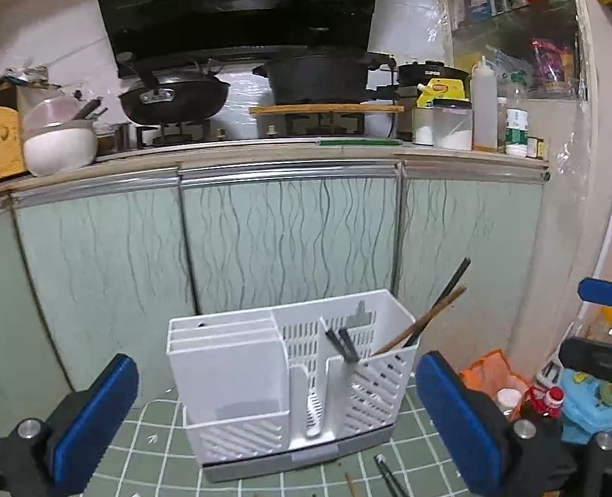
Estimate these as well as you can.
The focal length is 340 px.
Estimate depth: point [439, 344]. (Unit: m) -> roughly 0.83 meters
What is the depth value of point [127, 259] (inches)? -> roughly 26 inches
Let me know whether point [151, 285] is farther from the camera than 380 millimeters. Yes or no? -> yes
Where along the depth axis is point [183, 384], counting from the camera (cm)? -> roughly 28 centimeters
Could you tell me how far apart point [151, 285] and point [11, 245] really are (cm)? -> roughly 39 centimeters
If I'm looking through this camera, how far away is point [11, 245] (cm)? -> roughly 58 centimeters
